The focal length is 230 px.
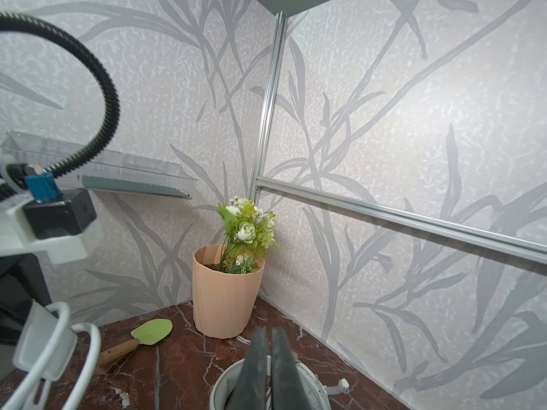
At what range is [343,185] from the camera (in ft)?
2.250

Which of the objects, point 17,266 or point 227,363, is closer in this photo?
point 17,266

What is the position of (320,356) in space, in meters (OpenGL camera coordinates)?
(0.124, -0.377, -0.615)

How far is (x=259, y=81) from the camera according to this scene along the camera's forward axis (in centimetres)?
84.5

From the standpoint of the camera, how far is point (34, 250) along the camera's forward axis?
0.523 feet

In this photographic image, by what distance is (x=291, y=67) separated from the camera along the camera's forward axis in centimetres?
82.1

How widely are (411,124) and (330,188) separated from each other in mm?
254

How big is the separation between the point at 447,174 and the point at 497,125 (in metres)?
0.115

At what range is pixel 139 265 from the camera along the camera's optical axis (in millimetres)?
673

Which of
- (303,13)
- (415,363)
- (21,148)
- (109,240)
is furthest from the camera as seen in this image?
(303,13)

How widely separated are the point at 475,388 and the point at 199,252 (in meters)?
0.684

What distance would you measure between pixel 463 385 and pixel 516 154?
0.447 m

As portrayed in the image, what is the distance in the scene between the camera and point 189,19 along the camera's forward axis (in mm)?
635

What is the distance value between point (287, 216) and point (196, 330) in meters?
0.432

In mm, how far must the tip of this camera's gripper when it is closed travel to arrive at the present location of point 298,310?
739

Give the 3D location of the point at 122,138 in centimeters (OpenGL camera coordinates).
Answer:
(-38.7, 15.8, -57.9)

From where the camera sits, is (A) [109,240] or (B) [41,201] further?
(A) [109,240]

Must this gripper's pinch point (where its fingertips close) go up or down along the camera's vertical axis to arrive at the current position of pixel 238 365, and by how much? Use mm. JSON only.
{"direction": "down", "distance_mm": 262}

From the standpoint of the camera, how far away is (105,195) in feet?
1.895

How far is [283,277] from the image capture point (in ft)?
2.695

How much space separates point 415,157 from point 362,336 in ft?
1.495

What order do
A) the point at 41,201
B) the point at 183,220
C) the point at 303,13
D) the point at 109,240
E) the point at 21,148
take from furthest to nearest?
the point at 303,13, the point at 183,220, the point at 109,240, the point at 21,148, the point at 41,201

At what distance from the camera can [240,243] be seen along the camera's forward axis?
0.650 meters

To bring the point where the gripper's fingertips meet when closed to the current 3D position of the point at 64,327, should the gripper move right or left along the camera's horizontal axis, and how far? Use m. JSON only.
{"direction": "left", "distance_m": 0.145}

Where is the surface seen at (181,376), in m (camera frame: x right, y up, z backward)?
(-0.194, -0.337, -0.475)

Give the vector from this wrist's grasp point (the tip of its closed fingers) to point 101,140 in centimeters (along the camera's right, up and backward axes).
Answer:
(-13.1, 9.8, -8.3)

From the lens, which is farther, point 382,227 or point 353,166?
point 353,166
